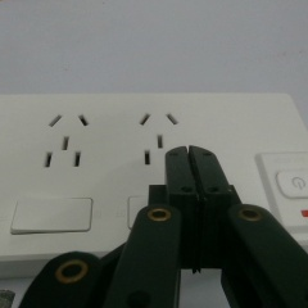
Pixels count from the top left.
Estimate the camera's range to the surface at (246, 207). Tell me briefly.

About 7.5cm.

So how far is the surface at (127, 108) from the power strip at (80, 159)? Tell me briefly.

Approximately 3.7cm.

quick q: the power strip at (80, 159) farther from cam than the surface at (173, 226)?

Yes

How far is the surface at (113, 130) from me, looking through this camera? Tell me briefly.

Roughly 13.5cm.

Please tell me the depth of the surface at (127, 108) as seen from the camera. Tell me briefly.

It's 14.4cm away.

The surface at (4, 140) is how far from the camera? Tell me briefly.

The depth is 13.0cm.

